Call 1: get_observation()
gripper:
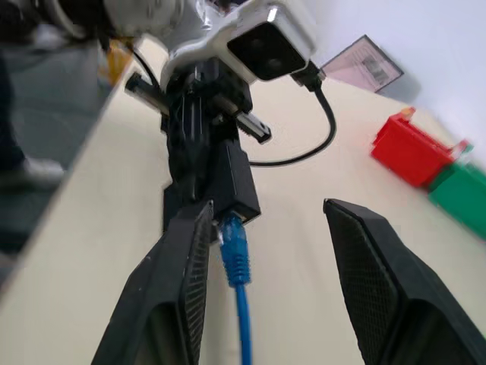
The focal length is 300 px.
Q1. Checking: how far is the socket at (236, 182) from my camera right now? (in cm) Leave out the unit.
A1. 15.2

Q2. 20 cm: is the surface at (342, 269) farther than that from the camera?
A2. No.

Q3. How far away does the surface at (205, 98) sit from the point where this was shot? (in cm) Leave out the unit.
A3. 18.5

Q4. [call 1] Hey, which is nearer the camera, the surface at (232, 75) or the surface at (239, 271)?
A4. surface at (239, 271)

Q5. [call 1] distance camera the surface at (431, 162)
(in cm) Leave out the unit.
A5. 51.8

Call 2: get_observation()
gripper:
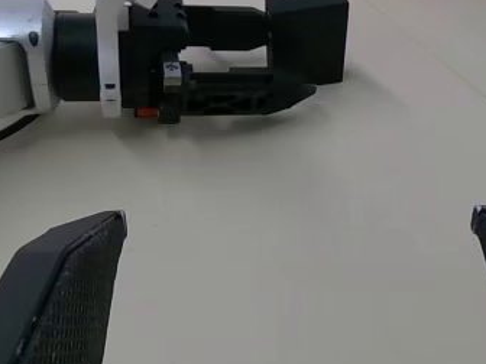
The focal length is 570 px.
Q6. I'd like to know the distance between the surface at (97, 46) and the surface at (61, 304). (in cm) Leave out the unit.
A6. 23.3

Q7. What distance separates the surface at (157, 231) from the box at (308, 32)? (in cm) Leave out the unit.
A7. 14.9

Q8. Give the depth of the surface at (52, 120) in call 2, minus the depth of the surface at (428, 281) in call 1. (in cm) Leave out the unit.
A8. 26.5

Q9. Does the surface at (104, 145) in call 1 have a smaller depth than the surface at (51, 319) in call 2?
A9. No.

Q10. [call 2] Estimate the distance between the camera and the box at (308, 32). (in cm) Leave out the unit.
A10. 32.8

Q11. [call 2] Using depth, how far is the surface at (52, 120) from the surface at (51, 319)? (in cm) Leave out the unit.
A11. 27.8

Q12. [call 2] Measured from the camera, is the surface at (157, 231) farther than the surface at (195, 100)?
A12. No.

